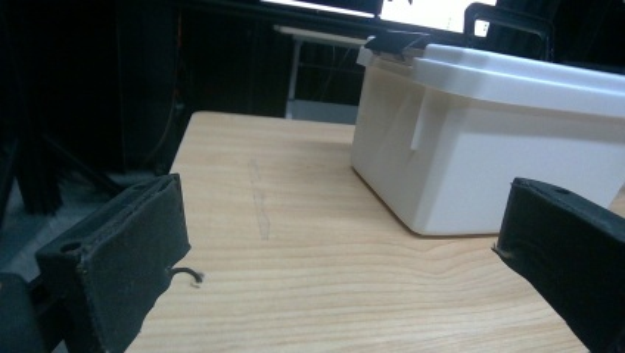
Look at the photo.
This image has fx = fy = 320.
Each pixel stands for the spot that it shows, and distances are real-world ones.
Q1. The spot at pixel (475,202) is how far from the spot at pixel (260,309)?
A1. 7.4 in

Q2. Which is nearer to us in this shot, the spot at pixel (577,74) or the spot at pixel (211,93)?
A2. the spot at pixel (577,74)

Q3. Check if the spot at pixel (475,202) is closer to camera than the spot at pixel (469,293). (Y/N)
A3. N

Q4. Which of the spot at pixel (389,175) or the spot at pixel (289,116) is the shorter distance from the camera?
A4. the spot at pixel (389,175)

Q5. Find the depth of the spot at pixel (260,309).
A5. 6.9 in

